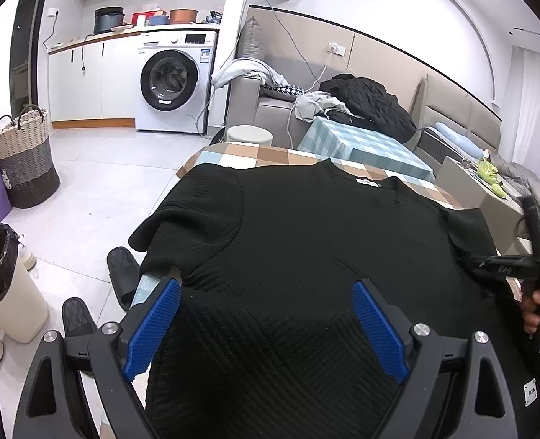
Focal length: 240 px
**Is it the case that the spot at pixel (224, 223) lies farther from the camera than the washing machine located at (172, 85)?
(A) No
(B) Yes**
(A) No

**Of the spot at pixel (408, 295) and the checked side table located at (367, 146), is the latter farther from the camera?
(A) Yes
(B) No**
(A) Yes

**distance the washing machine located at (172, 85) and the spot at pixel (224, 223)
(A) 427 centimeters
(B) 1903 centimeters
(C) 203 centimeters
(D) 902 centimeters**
(C) 203 centimeters

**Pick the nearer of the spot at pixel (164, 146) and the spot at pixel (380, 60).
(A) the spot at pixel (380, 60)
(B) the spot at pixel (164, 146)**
(B) the spot at pixel (164, 146)

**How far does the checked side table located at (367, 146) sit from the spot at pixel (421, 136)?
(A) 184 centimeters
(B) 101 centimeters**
(A) 184 centimeters

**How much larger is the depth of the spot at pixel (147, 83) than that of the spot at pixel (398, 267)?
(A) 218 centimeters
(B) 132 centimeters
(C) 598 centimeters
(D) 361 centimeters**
(B) 132 centimeters

